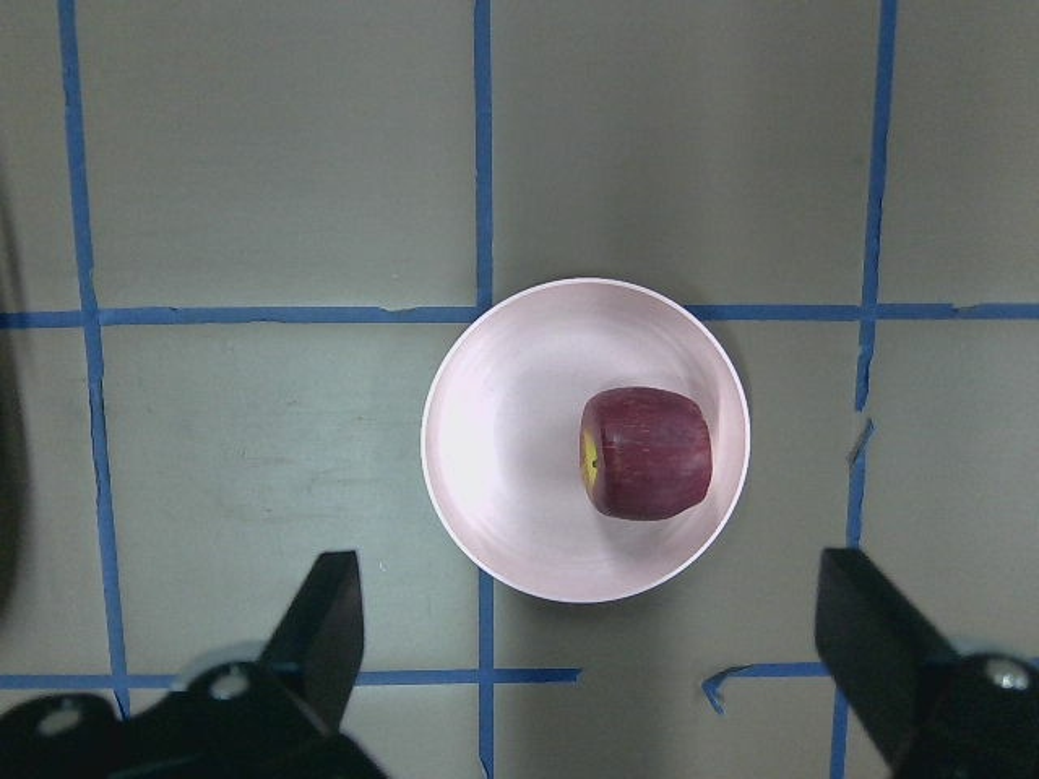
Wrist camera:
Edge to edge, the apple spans 0.073 m.
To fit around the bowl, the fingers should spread 0.193 m.
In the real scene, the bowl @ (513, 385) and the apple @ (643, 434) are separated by 0.098 m, point to point.
